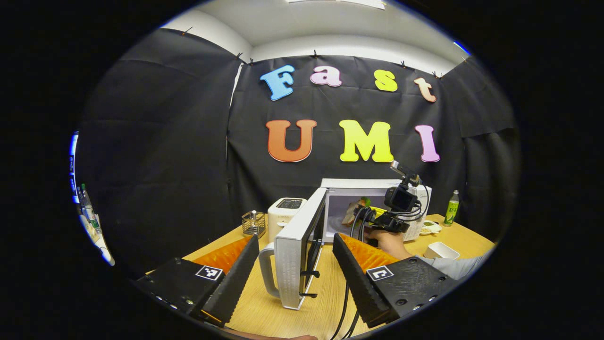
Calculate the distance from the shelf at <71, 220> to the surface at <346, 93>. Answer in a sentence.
I can't tell, because I don't see any shelf.
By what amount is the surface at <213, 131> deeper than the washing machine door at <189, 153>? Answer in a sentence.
I'd need a view that shows the washing machine door, and this one doesn't.
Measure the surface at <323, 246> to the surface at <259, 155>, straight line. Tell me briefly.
Roughly 0.697 m in a straight line.
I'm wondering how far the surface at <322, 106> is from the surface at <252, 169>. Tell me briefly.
Approximately 0.648 m.
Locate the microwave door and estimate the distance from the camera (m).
<297, 250>, 0.139 m
